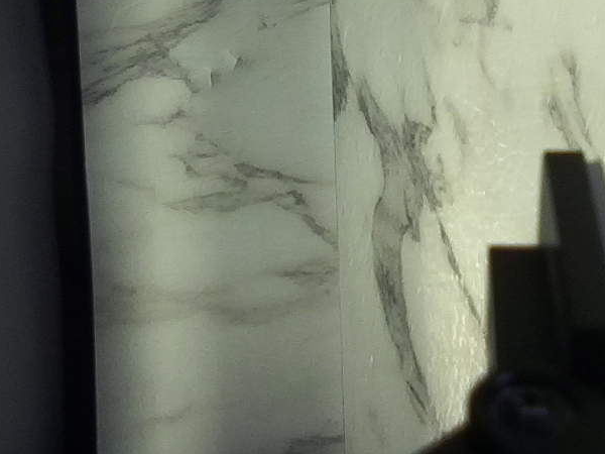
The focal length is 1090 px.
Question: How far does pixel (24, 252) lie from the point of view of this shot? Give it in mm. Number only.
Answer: 674

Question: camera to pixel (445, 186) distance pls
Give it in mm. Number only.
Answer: 631

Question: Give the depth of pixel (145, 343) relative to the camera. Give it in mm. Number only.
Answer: 691

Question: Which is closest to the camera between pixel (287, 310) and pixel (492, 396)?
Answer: pixel (492, 396)

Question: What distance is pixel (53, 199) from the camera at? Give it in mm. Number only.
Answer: 693

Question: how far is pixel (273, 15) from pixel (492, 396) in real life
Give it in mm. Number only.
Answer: 565

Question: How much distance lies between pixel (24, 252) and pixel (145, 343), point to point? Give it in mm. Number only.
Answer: 90

